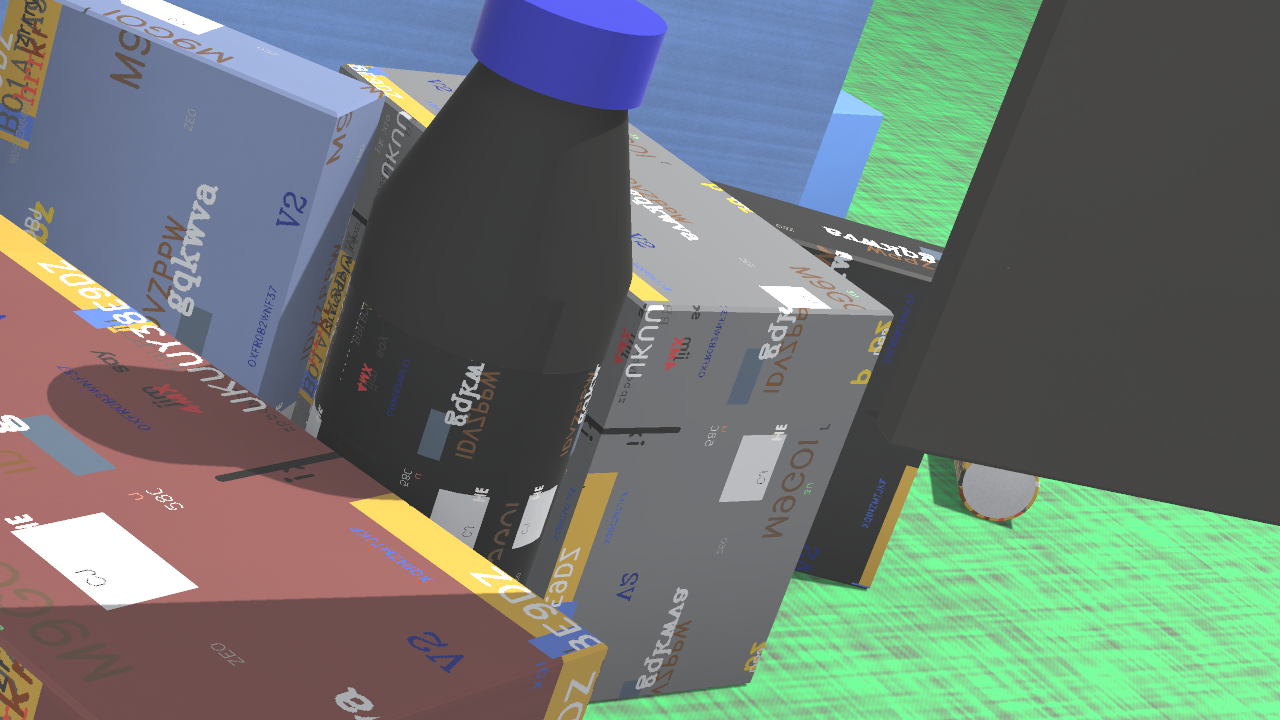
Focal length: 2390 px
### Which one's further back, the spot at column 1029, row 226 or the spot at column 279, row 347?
spot at column 279, row 347

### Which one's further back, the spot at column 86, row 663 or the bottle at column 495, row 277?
bottle at column 495, row 277

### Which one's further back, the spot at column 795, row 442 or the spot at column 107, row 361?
spot at column 795, row 442

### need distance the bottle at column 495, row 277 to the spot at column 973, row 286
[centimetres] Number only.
7.7

